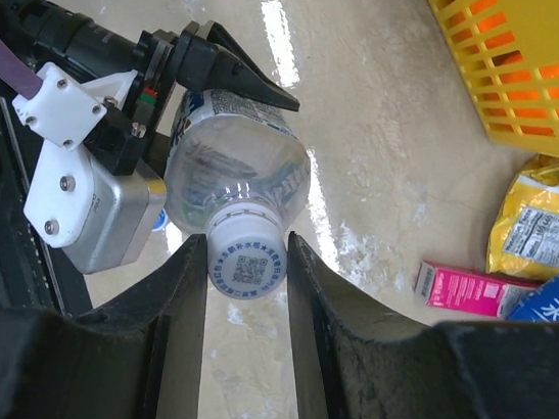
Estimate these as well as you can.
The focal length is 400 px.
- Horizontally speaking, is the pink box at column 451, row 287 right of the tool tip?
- Yes.
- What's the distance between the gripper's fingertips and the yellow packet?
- Measured from the fingertips, the yellow packet is 33.9 cm away.
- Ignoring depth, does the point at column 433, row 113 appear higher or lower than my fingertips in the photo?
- The point at column 433, row 113 is higher in the photo.
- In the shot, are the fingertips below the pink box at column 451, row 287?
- No.
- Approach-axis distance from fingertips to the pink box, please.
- The forward offset of the pink box from the gripper's fingertips along the gripper's pointing direction is 8.7 cm.
